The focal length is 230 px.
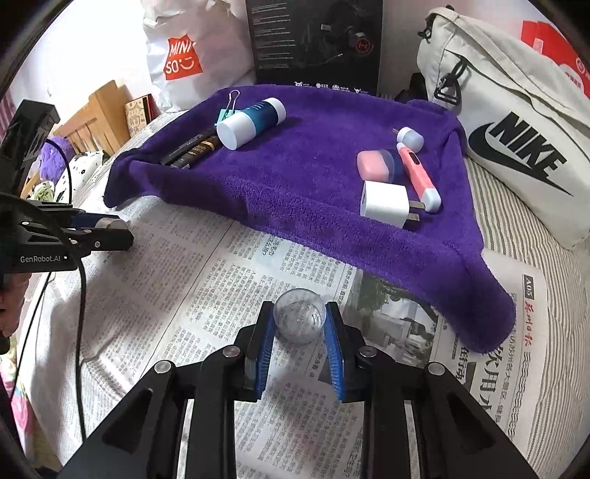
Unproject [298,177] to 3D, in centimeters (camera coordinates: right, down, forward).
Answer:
(-0.1, -6.3, 18.8)

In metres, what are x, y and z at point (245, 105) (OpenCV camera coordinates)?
(-0.081, -0.216, 0.279)

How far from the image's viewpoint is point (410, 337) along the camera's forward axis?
0.379 feet

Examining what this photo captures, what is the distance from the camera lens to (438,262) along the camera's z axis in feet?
0.339

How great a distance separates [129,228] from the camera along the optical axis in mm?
182

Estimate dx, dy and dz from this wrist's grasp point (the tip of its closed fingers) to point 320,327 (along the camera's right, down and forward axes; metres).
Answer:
(0.011, 0.007, -0.006)

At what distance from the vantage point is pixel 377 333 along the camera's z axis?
120 mm

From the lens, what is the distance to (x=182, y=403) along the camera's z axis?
62mm

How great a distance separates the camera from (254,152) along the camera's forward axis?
0.704 ft

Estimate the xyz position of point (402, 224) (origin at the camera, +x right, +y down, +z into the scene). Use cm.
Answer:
(6.8, -1.7, 13.8)

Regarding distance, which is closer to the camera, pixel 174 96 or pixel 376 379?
pixel 376 379

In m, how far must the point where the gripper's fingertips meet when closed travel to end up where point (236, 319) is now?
0.040

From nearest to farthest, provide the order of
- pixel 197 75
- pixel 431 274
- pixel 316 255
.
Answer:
pixel 431 274
pixel 316 255
pixel 197 75

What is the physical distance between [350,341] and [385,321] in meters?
0.045

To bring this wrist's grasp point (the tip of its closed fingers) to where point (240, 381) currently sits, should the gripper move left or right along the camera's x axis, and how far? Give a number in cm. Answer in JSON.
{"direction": "left", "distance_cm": 2.2}

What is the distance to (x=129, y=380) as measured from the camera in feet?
0.333

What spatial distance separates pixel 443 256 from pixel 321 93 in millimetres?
252

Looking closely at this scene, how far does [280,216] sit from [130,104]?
2.851ft

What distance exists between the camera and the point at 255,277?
0.474 ft

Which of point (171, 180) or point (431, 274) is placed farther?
point (171, 180)

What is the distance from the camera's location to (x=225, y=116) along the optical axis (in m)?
0.251

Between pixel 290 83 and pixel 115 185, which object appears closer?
pixel 115 185

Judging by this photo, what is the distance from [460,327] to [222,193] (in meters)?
0.177

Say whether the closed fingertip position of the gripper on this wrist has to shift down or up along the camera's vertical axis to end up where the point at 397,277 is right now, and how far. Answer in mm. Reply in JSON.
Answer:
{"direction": "up", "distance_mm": 20}

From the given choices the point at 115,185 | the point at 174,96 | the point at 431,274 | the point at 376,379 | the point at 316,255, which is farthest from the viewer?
the point at 174,96

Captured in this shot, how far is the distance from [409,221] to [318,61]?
0.294 m

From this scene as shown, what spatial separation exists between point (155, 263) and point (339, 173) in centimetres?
17.3
